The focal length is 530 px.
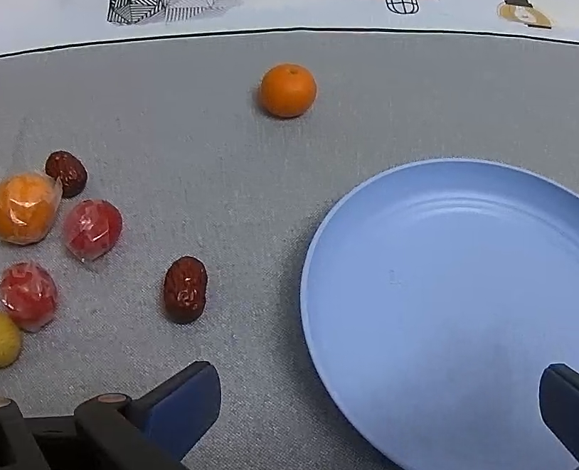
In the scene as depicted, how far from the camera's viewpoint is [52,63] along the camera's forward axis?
396 millimetres

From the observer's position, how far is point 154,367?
9.49 inches

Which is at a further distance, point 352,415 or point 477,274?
point 477,274

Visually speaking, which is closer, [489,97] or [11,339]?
[11,339]

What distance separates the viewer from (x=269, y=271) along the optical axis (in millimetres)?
278

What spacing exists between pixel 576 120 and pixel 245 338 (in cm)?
31.7

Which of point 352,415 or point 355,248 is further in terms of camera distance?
point 355,248

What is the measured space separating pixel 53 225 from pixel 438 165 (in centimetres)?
22.9

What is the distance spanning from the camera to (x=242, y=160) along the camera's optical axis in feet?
1.093

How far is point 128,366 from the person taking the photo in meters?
0.240

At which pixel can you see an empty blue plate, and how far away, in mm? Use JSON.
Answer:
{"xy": [491, 321], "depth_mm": 256}

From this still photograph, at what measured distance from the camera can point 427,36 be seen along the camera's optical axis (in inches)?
17.40

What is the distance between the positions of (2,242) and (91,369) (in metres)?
0.104

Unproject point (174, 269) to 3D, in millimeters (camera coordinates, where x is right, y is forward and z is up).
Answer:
(-57, 258, -17)

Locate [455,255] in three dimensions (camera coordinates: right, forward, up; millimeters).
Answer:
(91, 281, -11)

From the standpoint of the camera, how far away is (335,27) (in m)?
0.441

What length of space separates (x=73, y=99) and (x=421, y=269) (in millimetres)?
279

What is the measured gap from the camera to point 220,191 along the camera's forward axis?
0.315 meters
